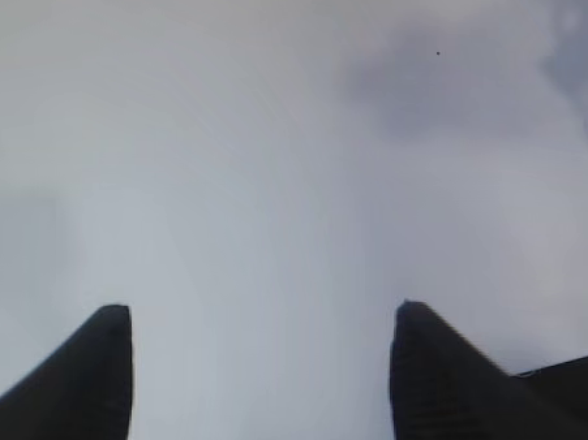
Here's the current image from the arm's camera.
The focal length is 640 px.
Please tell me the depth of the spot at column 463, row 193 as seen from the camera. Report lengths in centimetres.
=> 38.7 centimetres.
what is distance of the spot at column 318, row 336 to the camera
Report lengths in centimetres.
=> 37.9 centimetres.
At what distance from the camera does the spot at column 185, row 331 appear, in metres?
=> 0.379 metres.
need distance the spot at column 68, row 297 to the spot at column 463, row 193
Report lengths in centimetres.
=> 24.3 centimetres.
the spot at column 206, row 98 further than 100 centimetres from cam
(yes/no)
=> No.
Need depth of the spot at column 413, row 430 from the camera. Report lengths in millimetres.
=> 110 millimetres.
